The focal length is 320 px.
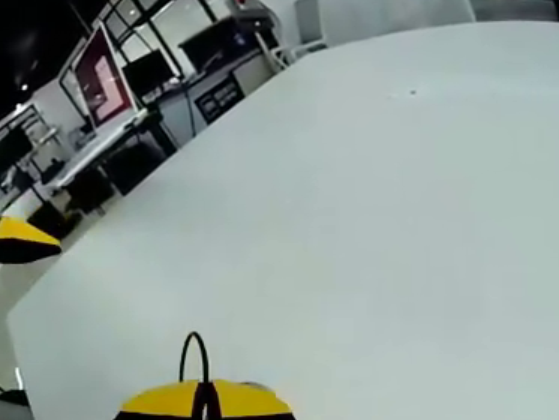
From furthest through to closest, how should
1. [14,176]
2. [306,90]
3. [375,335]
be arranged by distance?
[14,176] → [306,90] → [375,335]

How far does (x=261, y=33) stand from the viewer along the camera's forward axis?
2172 mm

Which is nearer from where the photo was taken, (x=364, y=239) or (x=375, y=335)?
(x=375, y=335)

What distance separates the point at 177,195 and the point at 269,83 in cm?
57.6

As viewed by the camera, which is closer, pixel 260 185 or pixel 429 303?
pixel 429 303

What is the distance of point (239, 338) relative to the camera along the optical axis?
207 mm

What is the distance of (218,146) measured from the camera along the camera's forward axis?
59.0cm

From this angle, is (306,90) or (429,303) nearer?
(429,303)

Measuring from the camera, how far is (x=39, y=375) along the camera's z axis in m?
0.229

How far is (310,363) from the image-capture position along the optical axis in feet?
0.567

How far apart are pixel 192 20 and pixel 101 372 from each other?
3.750 meters

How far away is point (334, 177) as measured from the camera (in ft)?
1.080

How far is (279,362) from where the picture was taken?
18.1 centimetres

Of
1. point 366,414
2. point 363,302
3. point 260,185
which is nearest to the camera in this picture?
point 366,414

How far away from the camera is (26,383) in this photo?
22.3 centimetres

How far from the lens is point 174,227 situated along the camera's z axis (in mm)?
381

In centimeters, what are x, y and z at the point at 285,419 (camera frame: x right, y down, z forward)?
(0.5, 5.7, 7.4)

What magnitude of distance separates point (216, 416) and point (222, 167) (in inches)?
17.14

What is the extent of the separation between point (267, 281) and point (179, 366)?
9.4 centimetres

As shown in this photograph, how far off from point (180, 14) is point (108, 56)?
320.3 cm

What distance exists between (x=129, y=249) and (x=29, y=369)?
8.18 inches

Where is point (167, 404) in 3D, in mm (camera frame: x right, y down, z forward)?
(-30, 56, 75)

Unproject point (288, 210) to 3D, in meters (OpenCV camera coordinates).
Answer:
(0.009, 0.001, 0.315)
